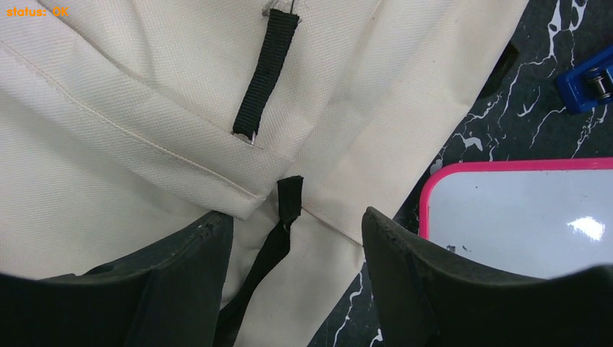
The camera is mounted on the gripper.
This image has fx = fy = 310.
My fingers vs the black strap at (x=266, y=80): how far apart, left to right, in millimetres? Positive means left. 11
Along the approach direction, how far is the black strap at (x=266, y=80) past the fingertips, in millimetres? 25
